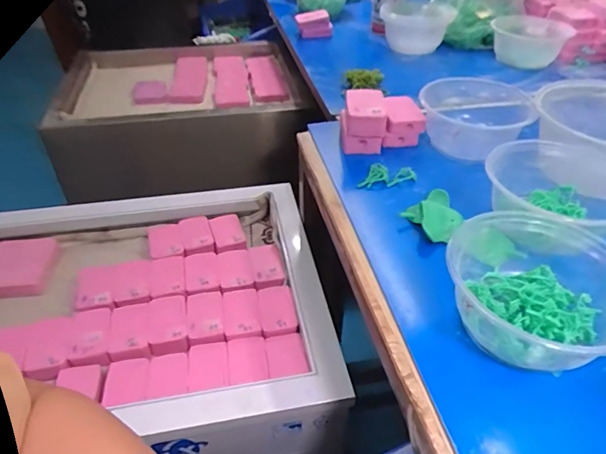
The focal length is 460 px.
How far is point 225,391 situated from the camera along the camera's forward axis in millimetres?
486

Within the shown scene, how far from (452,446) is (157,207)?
56.3cm

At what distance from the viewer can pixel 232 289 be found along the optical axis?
616 mm

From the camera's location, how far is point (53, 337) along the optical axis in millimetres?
544

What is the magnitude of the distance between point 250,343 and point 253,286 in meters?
0.089

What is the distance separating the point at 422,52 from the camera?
861 millimetres

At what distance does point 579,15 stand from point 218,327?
0.824m

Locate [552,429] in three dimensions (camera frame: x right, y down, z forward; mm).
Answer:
(165, 134, 303)

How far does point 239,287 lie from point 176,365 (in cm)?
12.8

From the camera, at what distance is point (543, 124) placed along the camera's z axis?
52.5 centimetres

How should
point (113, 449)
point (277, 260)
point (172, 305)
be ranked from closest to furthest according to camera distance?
point (113, 449) → point (172, 305) → point (277, 260)

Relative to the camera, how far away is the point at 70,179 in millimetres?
965

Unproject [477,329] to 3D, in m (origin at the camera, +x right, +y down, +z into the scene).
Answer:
(0.128, 0.076, 0.337)

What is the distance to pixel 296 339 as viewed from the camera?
0.570m

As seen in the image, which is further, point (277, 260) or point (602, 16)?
point (602, 16)

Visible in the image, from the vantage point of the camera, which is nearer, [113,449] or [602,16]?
[113,449]

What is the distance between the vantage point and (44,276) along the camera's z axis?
64.9 cm

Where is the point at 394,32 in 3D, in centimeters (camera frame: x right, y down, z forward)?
(17.3, -36.8, 86.4)

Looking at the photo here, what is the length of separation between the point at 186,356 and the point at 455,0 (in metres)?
0.790

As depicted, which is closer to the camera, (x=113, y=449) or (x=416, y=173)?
(x=113, y=449)

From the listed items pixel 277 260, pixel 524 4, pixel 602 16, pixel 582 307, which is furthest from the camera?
pixel 524 4

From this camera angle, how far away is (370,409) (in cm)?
51.6

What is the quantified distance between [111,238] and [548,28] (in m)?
0.852
